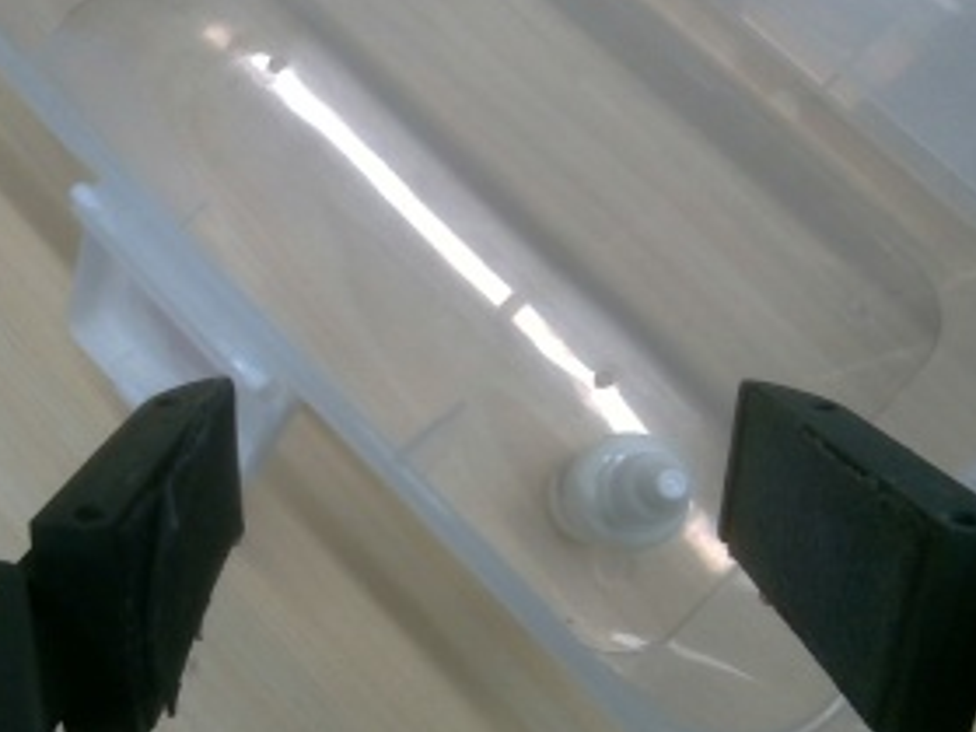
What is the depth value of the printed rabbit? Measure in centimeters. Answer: not in the image
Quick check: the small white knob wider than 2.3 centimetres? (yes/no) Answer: yes
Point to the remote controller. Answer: no remote controller in this image
